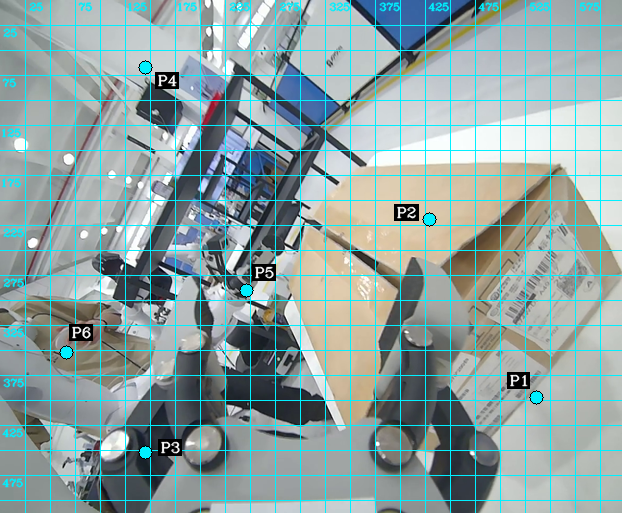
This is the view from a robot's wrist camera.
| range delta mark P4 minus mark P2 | 2965 mm |
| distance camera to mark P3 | 66 mm |
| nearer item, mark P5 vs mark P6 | mark P5 |
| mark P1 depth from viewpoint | 237 mm |
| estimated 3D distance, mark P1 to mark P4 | 4588 mm |
